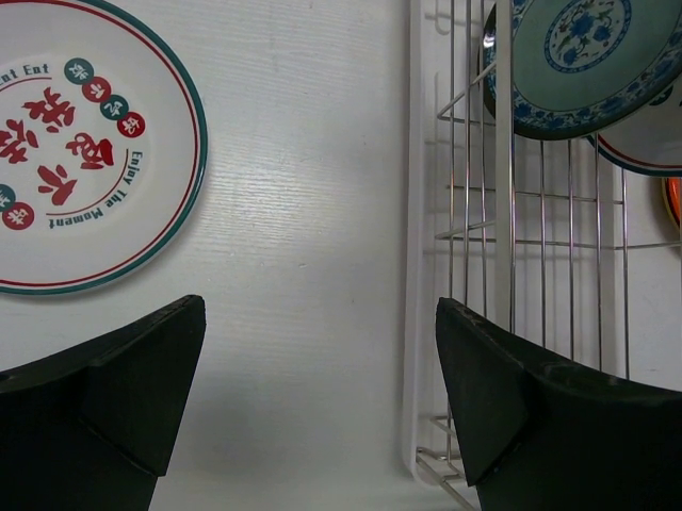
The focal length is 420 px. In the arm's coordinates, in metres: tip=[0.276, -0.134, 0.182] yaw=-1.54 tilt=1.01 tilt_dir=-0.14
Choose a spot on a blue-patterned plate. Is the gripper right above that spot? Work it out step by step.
Blue-patterned plate: pixel (593, 59)
Spot straight below the gripper: (267, 304)
Gap right in the picture ~ 0.202 m
Gap up in the picture ~ 0.164 m
Picture right, in the arm's axes = (cos(yaw), sin(yaw)) = (cos(-1.54), sin(-1.54)) = (0.031, -1.000)
Picture up, in the arm's axes = (-sin(yaw), cos(yaw)) = (1.000, 0.031)
Move = gap right * picture right + gap up * picture up = 0.202 * (0.031, -1.000) + 0.164 * (1.000, 0.031) = (0.170, -0.197) m
Goal = tip + move = (0.276, -0.134) + (0.170, -0.197) = (0.446, -0.331) m
Distance to move = sqrt(0.170**2 + (-0.197)**2) = 0.260 m
Lined up (within 0.02 m)? 0.260 >= 0.02, so no
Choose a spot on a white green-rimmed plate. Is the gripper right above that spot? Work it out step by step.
White green-rimmed plate: pixel (104, 141)
Spot straight below the gripper: (267, 304)
Gap right in the picture ~ -0.115 m
Gap up in the picture ~ 0.113 m
Picture right, in the arm's axes = (cos(yaw), sin(yaw)) = (cos(-1.54), sin(-1.54)) = (0.031, -1.000)
Picture up, in the arm's axes = (-sin(yaw), cos(yaw)) = (1.000, 0.031)
Move = gap right * picture right + gap up * picture up = -0.115 * (0.031, -1.000) + 0.113 * (1.000, 0.031) = (0.109, 0.119) m
Goal = tip + move = (0.276, -0.134) + (0.109, 0.119) = (0.385, -0.015) m
Distance to move = sqrt(0.109**2 + 0.119**2) = 0.161 m
Lined up (within 0.02 m)? 0.161 >= 0.02, so no
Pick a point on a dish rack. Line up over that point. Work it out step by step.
Dish rack: pixel (552, 240)
Spot straight below the gripper: (267, 304)
Gap right in the picture ~ 0.248 m
Gap up in the picture ~ 0.056 m
Picture right, in the arm's axes = (cos(yaw), sin(yaw)) = (cos(-1.54), sin(-1.54)) = (0.031, -1.000)
Picture up, in the arm's axes = (-sin(yaw), cos(yaw)) = (1.000, 0.031)
Move = gap right * picture right + gap up * picture up = 0.248 * (0.031, -1.000) + 0.056 * (1.000, 0.031) = (0.064, -0.246) m
Goal = tip + move = (0.276, -0.134) + (0.064, -0.246) = (0.340, -0.380) m
Distance to move = sqrt(0.064**2 + (-0.246)**2) = 0.254 m
Lined up already (within 0.02 m)? 0.254 >= 0.02, so no
